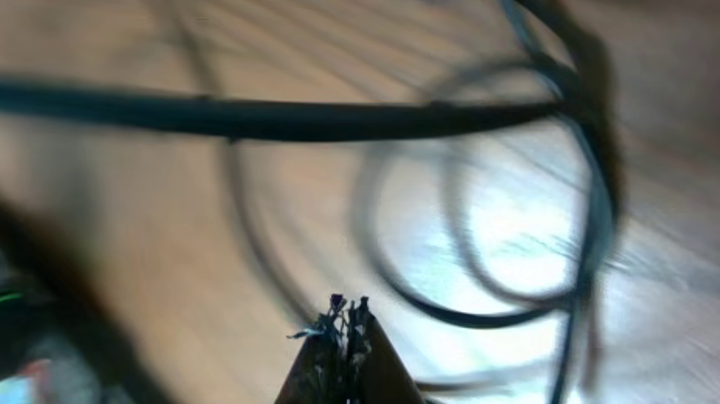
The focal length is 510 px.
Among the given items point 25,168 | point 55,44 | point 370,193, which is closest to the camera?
point 370,193

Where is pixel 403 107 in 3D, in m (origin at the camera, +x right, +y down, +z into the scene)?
(0.015, -0.033, 0.176)

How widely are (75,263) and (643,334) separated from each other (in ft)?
1.072

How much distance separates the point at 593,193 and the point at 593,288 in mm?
27

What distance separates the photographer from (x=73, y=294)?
1.097ft

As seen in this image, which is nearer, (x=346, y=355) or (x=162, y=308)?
(x=346, y=355)

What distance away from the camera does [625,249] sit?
0.472 feet

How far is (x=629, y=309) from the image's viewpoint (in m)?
0.146

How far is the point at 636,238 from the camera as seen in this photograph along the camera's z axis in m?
0.142

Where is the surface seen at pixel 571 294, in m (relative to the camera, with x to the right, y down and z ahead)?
(0.062, 0.027, 0.154)

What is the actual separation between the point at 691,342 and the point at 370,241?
0.100 m

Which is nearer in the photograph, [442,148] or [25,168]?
[442,148]

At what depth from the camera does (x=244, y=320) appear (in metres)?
0.238

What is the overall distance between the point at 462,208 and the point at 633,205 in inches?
1.93

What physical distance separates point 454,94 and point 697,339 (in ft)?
0.310

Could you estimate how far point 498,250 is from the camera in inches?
6.46

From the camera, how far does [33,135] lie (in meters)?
0.344

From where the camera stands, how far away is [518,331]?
0.164m

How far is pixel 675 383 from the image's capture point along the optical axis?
0.142m

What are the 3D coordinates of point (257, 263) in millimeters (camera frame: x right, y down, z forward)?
(-47, 28, 228)

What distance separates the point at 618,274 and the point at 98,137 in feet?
0.915

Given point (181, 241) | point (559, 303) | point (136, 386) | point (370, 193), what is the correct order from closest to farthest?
point (559, 303) → point (370, 193) → point (181, 241) → point (136, 386)

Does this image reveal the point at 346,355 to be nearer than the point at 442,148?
Yes
